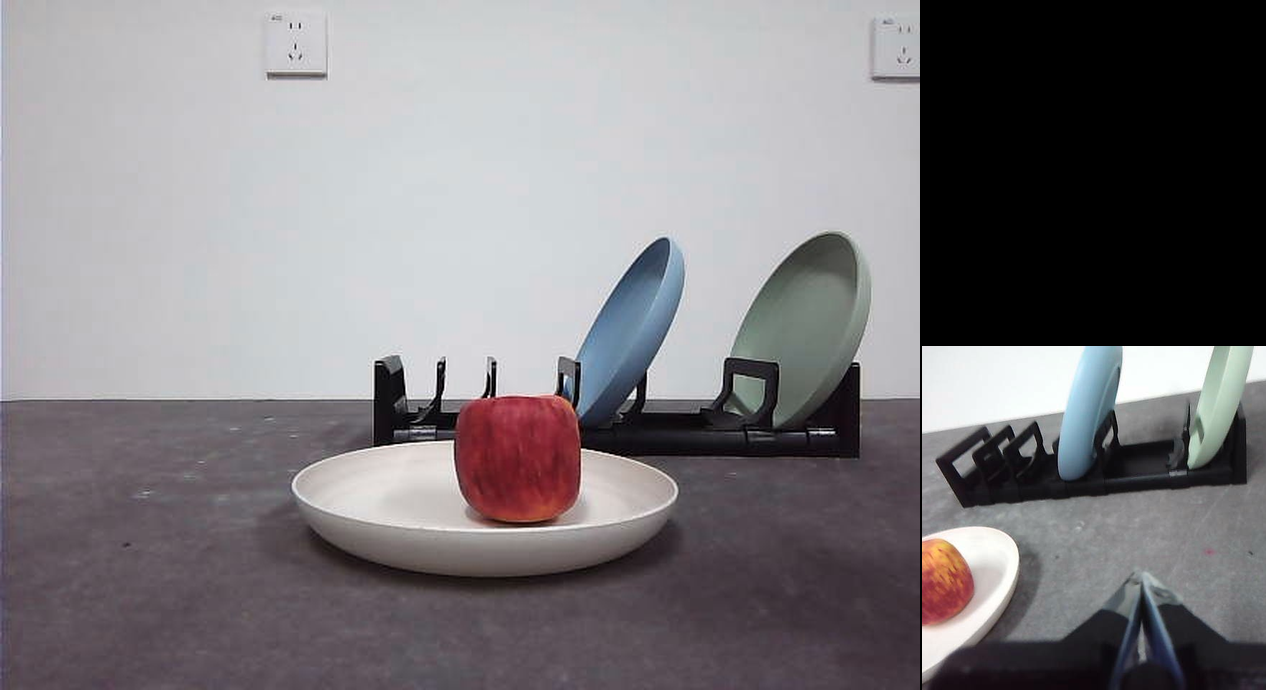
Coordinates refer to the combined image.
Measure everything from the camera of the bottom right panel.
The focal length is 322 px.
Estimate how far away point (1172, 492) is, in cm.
40.1
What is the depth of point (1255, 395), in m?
0.62
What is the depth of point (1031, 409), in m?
0.78
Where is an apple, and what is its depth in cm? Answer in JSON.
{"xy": [936, 581], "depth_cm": 26.5}
